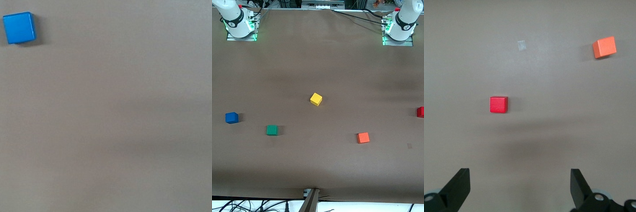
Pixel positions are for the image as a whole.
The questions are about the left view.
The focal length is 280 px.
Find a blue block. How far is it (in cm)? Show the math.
Position in the image: (19, 27)
Edges: (17, 13), (22, 43)
Size in pixels = √((22 - 17)² + (43 - 13)²) = 30 px
Real size ≈ 5.3 cm
Depth = focal length × real size / size in pixels = 280 × 5.3 / 30 = 49.5 cm
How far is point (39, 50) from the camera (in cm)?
55.6
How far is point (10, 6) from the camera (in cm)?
52.8
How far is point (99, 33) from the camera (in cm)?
54.9
